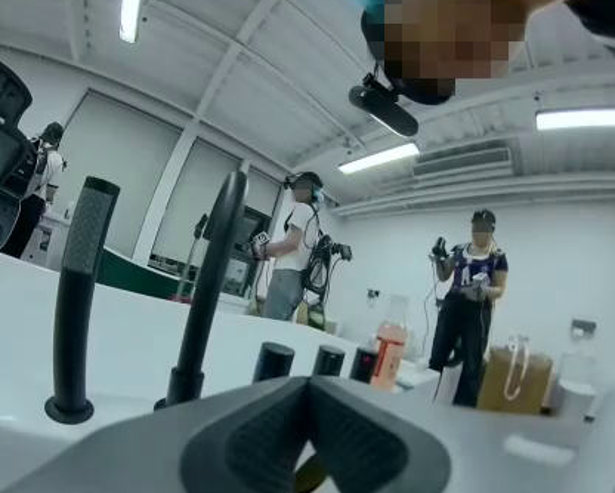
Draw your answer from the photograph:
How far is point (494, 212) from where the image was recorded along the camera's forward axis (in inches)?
99.17

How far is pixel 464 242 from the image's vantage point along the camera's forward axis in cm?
273.1

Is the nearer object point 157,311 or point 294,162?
point 157,311

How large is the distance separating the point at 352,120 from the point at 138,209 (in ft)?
9.741

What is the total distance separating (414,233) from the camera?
3336mm

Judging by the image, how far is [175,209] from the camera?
9.180ft

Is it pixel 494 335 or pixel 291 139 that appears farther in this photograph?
pixel 291 139

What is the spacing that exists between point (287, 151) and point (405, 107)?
1.929 meters

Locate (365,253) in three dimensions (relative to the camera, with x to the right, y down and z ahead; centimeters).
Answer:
(103.6, 12.5, 388.7)

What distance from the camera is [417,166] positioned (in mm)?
2735

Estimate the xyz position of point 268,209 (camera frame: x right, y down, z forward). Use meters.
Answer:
(-0.657, -0.630, 3.712)

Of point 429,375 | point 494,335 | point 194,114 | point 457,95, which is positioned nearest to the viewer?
point 429,375

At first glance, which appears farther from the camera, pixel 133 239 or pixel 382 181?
pixel 382 181

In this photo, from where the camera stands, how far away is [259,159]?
349.0 cm

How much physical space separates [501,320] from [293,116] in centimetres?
361.2

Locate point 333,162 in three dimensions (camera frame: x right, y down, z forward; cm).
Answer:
(41.1, -133.8, 343.6)

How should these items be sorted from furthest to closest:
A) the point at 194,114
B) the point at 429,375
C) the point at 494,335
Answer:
the point at 194,114
the point at 494,335
the point at 429,375

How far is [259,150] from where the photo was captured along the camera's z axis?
3.279m

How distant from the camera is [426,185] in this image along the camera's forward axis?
2911 mm

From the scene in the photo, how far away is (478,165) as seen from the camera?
221.1cm

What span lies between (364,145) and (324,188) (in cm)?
155.4

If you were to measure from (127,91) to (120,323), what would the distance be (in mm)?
3557

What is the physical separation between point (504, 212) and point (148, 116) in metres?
4.995
